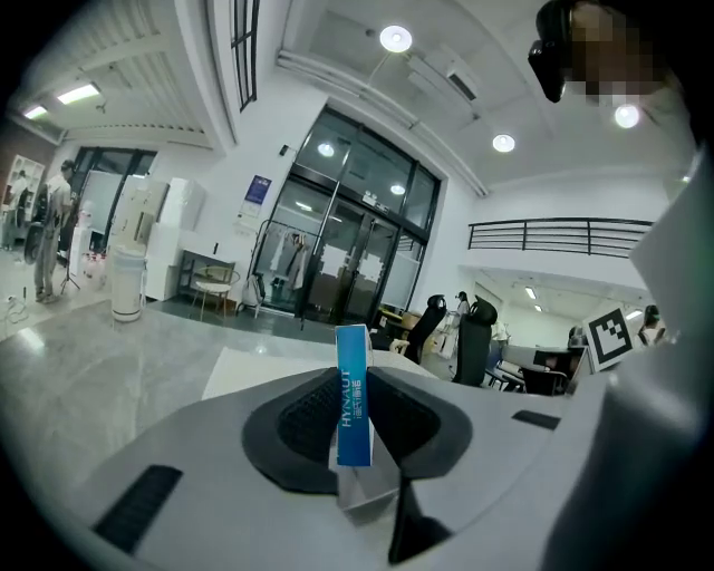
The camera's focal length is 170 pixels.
Distance (the surface at (344, 170), the surface at (300, 269))	7 ft
the surface at (300, 269) depth from viewpoint	8 ft
spatial distance the surface at (341, 245) to the surface at (372, 315)	5 ft
the surface at (341, 245) distance to camera	10 ft
distance from the surface at (472, 241) to the surface at (298, 298)	15 ft
farther object (the surface at (401, 239) | the surface at (298, 298))	The surface at (401, 239)
